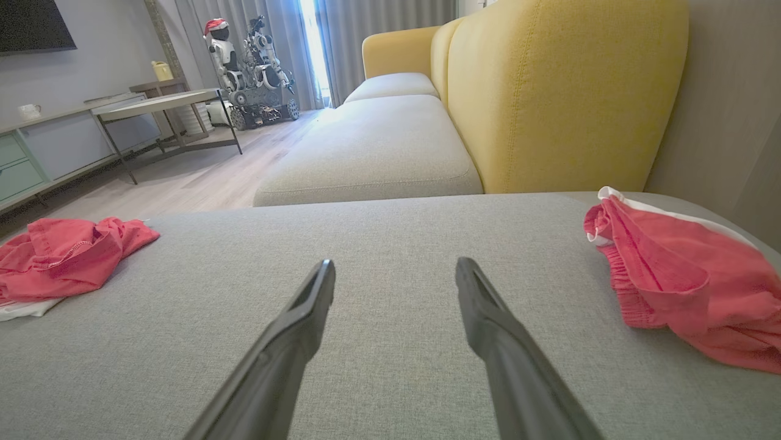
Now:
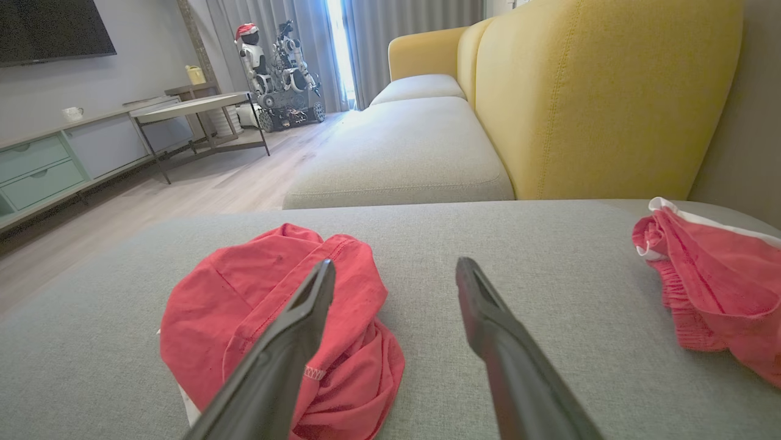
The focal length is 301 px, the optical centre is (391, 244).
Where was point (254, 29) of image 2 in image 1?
[223, 24]
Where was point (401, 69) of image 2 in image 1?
[375, 67]
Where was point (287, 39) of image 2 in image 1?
[258, 35]
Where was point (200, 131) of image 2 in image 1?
[168, 129]
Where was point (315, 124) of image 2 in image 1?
[289, 122]
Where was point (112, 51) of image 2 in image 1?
[72, 45]
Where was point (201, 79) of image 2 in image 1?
[168, 75]
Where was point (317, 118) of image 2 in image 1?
[291, 116]
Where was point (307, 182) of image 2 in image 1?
[278, 179]
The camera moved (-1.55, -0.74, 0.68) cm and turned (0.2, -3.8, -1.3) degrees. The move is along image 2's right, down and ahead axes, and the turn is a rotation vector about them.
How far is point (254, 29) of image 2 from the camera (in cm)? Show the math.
Same point in image 1: (223, 24)
Lens distortion: small
Without the rotation = (223, 24) rotated by (-0.2, 3.8, 1.3) degrees = (253, 29)
Parallax in x = 253 − 254 = -1 px, too small to triangulate
Depth ≈ 318.8 cm
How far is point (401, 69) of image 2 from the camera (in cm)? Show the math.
Same point in image 1: (375, 67)
Lens distortion: small
Without the rotation = (375, 67) rotated by (-0.2, 3.8, 1.3) degrees = (399, 68)
Parallax in x = 399 − 401 = -2 px, too small to triangulate
Depth ≈ 270.8 cm
